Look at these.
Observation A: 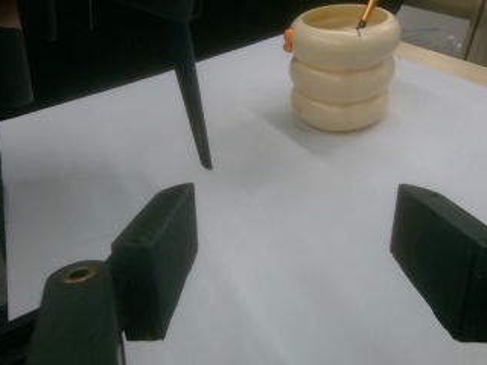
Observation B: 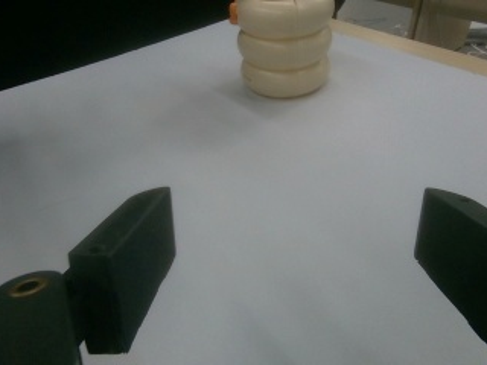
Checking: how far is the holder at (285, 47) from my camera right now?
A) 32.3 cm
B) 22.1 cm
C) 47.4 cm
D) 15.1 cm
A
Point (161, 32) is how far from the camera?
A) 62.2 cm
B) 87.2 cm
A
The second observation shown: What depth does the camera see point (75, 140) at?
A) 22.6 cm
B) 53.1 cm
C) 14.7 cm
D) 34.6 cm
D
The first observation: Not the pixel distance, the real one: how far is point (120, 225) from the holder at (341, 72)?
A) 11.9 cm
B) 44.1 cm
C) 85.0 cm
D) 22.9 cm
D
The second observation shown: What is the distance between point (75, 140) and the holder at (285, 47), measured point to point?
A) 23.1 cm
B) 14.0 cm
A
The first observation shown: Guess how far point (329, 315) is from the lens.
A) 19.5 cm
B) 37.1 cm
A
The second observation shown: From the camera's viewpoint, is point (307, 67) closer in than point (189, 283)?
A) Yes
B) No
B
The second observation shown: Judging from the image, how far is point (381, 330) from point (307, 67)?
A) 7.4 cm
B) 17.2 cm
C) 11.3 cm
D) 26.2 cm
D
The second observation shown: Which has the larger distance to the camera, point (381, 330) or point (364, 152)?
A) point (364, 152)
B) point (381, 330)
A
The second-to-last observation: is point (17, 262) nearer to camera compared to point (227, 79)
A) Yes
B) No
A
